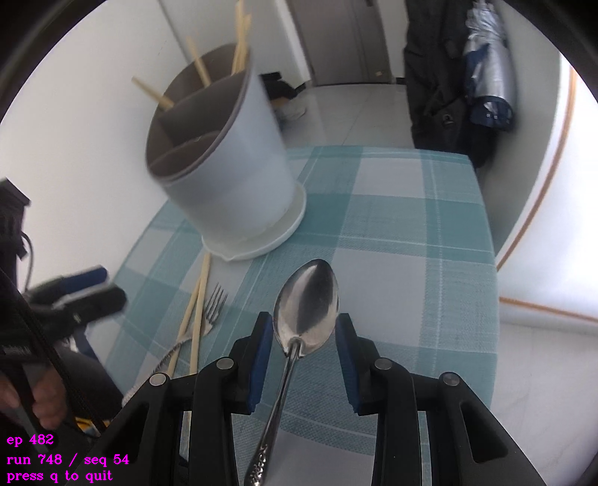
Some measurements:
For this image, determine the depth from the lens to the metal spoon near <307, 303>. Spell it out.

Twelve centimetres

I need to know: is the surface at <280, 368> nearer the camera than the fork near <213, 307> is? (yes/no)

Yes

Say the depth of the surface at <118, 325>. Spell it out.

Twenty centimetres

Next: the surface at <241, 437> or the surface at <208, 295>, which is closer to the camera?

The surface at <241, 437>

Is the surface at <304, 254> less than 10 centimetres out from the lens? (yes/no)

No

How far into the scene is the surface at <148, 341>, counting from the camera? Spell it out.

Eighteen centimetres

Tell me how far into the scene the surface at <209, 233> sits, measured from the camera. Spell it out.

Twenty centimetres

